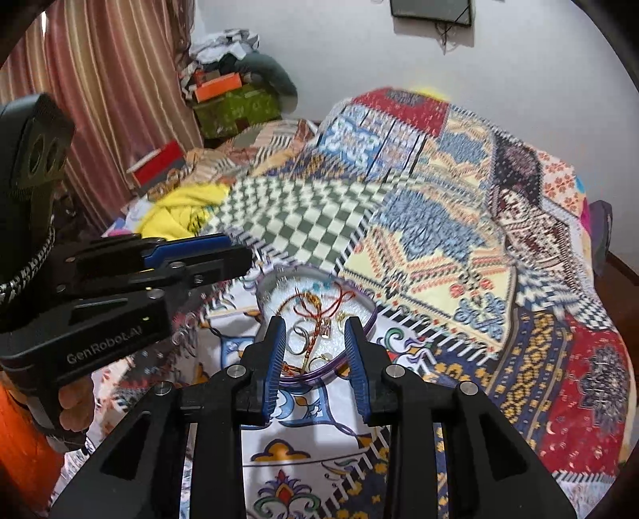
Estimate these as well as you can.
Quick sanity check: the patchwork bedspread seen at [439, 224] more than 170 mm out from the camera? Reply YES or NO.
YES
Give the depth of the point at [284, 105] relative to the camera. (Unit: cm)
151 cm
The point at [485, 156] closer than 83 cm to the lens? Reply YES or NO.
YES
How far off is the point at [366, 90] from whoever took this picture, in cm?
115 cm
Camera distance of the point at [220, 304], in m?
0.24 m
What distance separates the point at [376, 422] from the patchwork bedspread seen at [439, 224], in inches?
9 in
